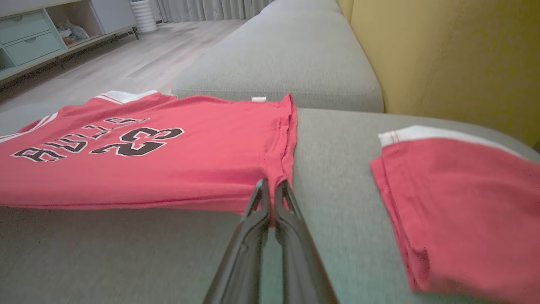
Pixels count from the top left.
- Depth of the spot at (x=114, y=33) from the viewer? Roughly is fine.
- 2149 mm
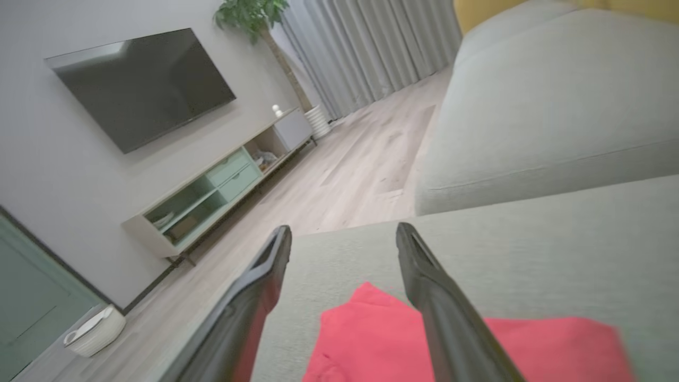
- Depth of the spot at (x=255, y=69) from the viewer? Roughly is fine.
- 2975 mm
